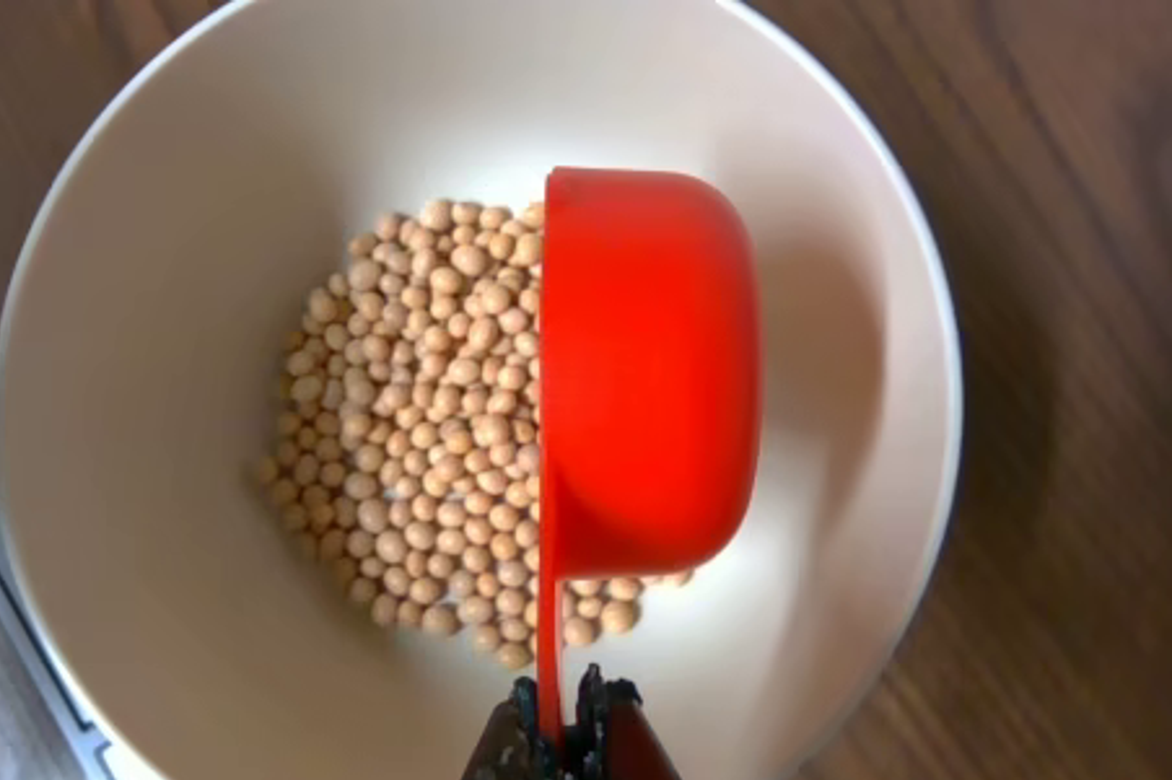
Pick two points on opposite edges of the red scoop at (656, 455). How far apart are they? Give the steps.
Physical span ≈ 2.8 cm
Opposite edges: (542, 454), (754, 456)
Span in the image = √((754 - 542)² + (456 - 454)²) = 212 px
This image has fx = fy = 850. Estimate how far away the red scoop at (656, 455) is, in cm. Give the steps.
Distance = focal length · physical span / span in the image = 850 · 2.8 / 212 = 11.2 cm
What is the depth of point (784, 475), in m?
0.19
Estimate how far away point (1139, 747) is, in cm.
22.5
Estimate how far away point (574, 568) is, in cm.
11.1
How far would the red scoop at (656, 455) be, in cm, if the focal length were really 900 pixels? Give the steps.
Distance = focal length · physical span / span in the image = 900 · 2.8 / 212 = 11.9 cm
